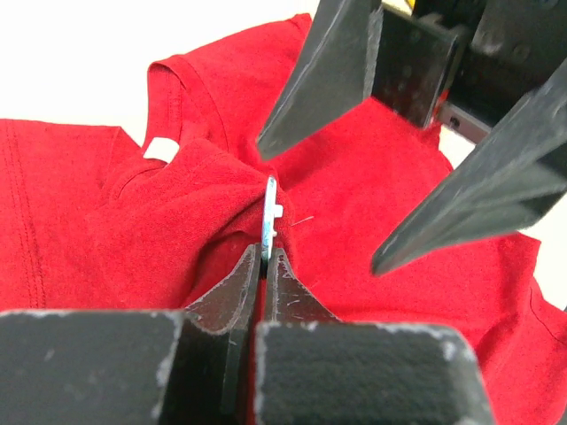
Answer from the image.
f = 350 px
- Give an estimate of the distance between the surface at (534, 137) and the surface at (353, 413).
- 10.8 centimeters
- what is distance of the surface at (388, 189) to the camera
- 35.5 centimeters
- Is the distance from the camera to the surface at (353, 413) greater than the distance to the surface at (534, 137)?
- No
- How far off is the surface at (191, 101) from whoever took this picture?
- 29.1 centimeters
- Is it the case that the surface at (431, 63) is closer to the camera than the surface at (536, 351)?
- Yes
- Please compute the straight-line distance between the surface at (431, 63) and the surface at (191, 101).
- 20.0 centimeters
